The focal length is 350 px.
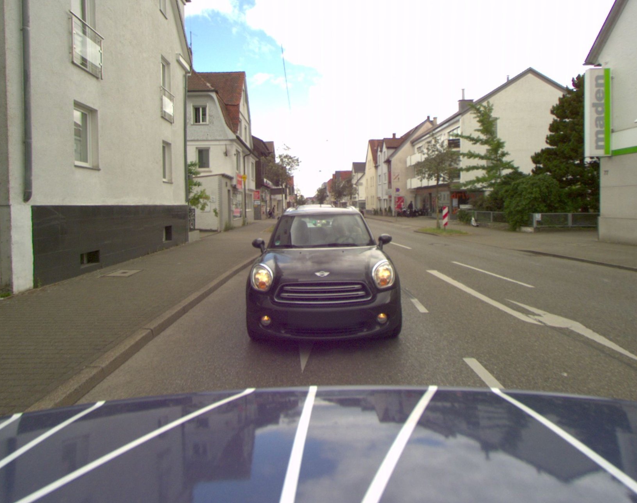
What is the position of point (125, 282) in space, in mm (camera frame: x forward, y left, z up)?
(7726, 4192, -634)

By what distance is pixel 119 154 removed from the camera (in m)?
8.88

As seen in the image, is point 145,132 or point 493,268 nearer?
point 493,268

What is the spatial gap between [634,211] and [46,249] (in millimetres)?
16404

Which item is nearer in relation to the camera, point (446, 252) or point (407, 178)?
point (446, 252)

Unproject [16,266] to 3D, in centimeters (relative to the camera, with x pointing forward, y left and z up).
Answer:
(593, 506, -23)

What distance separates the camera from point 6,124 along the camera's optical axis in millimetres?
5498

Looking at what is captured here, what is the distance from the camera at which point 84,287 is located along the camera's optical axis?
725 cm

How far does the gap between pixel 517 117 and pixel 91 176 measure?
32.2 m

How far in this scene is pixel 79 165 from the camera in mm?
7899

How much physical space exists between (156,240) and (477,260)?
1007 centimetres

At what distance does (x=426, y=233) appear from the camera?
19781 mm

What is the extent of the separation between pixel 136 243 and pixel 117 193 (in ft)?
5.27

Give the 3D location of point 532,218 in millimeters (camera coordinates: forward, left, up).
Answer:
(17545, -10510, 1711)

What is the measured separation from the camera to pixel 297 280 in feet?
12.3

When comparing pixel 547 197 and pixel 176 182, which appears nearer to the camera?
pixel 176 182

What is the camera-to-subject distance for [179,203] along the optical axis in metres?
13.4

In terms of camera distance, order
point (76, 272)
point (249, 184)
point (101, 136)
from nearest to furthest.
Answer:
point (76, 272)
point (101, 136)
point (249, 184)

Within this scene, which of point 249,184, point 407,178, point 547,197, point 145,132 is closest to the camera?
point 145,132

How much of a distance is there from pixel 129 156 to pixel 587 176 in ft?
63.6

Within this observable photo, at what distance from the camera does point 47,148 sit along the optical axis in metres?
6.43

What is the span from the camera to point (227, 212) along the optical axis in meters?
21.8

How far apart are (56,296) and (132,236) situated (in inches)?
141
